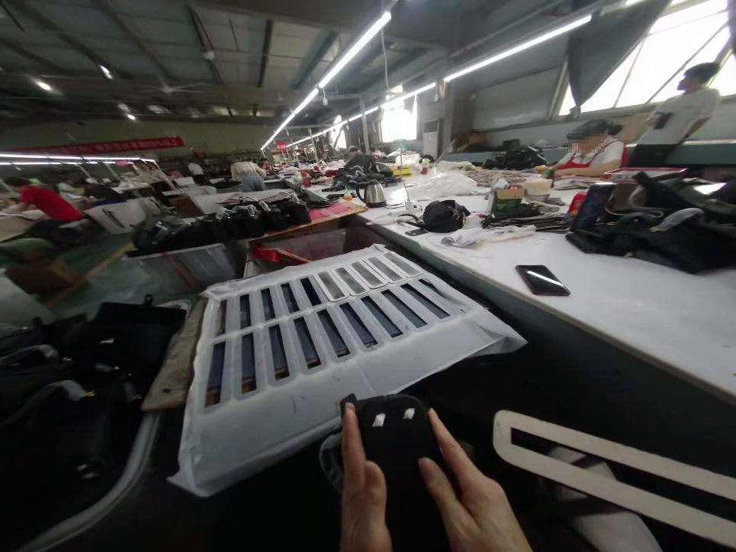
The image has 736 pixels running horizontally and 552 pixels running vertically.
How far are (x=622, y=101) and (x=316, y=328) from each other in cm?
522.5

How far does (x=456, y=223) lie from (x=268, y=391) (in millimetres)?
964

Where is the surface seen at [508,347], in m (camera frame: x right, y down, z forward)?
(0.342, 0.228, 0.596)

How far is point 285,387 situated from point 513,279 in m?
0.678

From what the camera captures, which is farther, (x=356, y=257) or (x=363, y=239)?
(x=363, y=239)

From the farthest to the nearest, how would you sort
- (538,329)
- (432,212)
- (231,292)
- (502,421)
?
(432,212)
(231,292)
(538,329)
(502,421)

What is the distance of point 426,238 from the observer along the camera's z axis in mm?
968

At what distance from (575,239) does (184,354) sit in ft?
4.440

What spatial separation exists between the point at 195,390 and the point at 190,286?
3.663 feet

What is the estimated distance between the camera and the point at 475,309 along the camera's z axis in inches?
27.30

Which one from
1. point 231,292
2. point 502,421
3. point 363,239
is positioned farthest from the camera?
point 363,239

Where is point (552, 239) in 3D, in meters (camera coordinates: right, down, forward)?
(0.675, -0.181, 0.864)

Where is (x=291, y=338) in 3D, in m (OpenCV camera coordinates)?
(-0.214, 0.229, 0.680)

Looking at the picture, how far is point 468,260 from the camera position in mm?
772

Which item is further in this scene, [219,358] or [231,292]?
[231,292]

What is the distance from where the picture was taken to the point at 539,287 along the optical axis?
2.009ft

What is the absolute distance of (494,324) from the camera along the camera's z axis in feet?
2.078

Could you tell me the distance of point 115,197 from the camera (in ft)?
18.014

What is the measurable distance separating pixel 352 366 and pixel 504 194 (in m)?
1.097

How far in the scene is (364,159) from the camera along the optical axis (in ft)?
8.120

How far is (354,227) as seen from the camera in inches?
63.39

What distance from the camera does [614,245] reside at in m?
0.731
